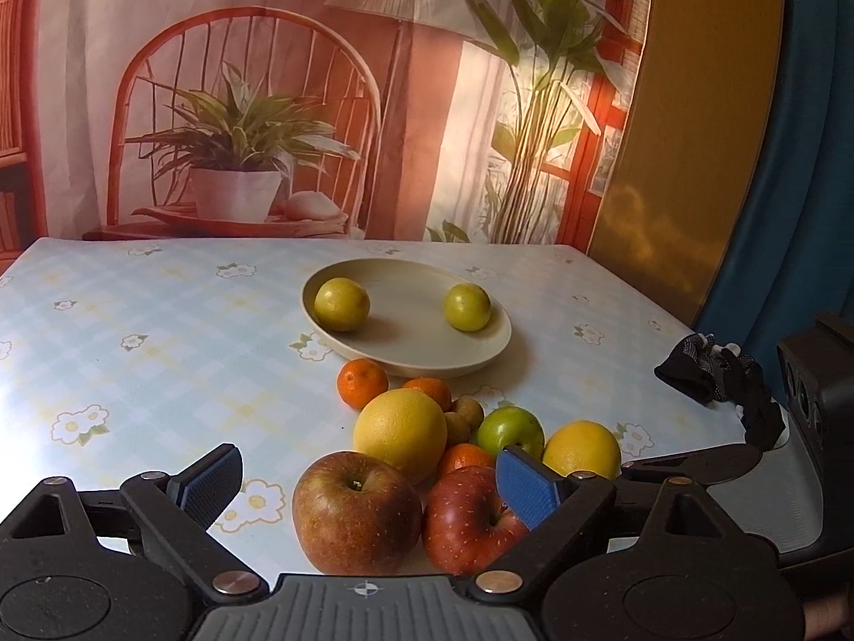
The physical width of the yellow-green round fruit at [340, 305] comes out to 47 millimeters.
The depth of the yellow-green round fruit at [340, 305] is 371 millimeters.
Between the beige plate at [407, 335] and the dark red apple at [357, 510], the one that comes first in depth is the dark red apple.
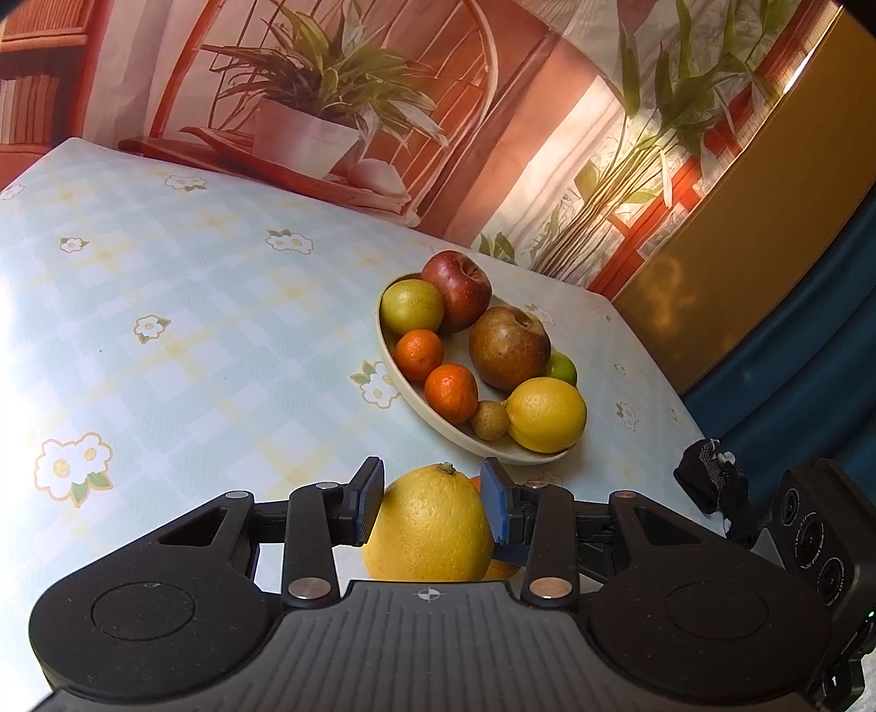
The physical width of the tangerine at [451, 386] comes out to 38 millimeters.
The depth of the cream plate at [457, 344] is 351 millimeters.
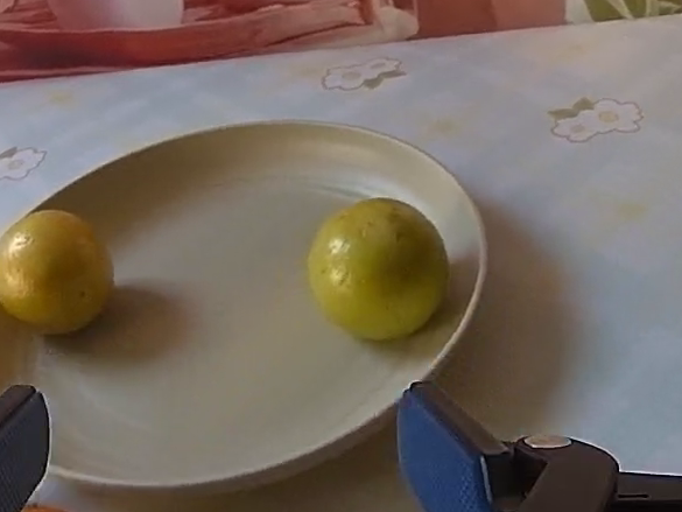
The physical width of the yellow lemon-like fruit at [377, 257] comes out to 45 millimeters.
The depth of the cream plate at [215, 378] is 294 millimeters.
